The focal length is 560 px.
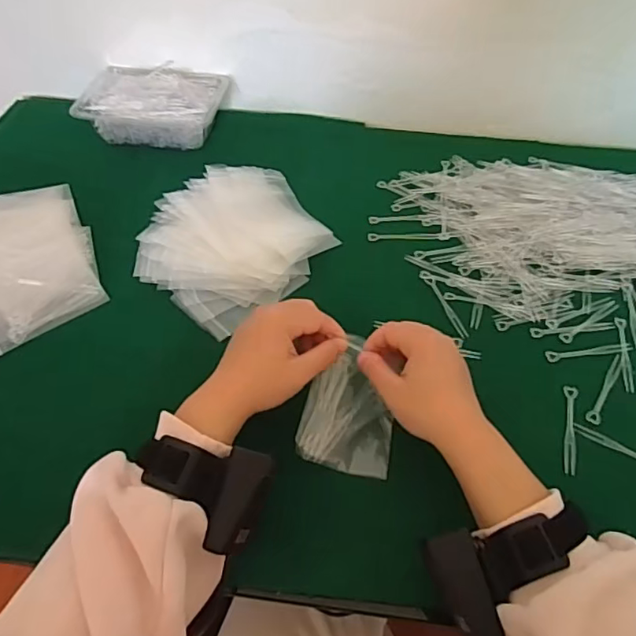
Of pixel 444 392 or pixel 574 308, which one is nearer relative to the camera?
pixel 444 392

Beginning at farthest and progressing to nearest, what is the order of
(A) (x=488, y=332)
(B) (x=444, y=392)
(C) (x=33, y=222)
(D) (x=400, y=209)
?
1. (D) (x=400, y=209)
2. (C) (x=33, y=222)
3. (A) (x=488, y=332)
4. (B) (x=444, y=392)

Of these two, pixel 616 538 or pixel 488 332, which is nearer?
pixel 616 538

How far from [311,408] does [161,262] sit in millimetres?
224

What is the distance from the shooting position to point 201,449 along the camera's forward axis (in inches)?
15.52

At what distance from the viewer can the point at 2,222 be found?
0.589 m

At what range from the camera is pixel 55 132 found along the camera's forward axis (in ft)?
2.479

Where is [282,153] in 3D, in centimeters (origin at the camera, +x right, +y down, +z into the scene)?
(-4.5, -21.5, 72.8)

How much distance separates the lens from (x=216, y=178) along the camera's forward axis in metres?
0.622

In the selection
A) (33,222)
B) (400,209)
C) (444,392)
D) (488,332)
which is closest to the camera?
(444,392)

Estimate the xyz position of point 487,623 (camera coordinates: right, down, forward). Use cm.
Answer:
(10.8, 19.5, 35.6)

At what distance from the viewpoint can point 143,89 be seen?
721 millimetres

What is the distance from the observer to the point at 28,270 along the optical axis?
55.8 centimetres

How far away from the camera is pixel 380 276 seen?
595mm

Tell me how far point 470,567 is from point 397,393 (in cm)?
13.0

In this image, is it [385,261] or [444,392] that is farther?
[385,261]

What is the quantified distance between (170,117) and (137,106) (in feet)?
0.150

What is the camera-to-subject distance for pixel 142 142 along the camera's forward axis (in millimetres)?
728

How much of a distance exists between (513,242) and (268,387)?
33.4cm

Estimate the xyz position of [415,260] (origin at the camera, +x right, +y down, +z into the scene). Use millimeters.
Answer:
(107, -63, 604)

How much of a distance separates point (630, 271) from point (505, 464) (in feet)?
1.046

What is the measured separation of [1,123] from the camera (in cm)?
76.9

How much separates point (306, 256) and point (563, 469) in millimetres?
321
